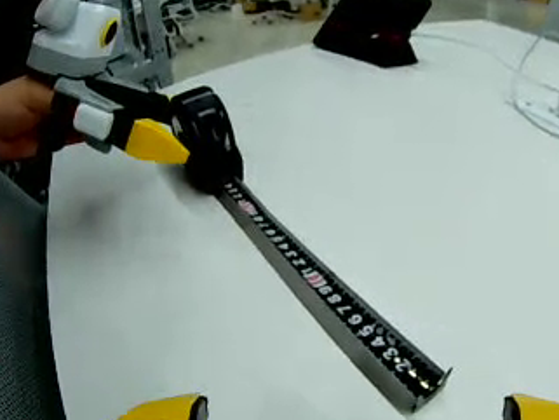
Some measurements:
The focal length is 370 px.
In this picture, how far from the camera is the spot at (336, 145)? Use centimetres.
35.8 cm
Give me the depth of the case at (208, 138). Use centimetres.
31.8 cm
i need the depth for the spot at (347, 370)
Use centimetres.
18.9 cm
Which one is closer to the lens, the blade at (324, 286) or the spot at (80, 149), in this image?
The blade at (324, 286)
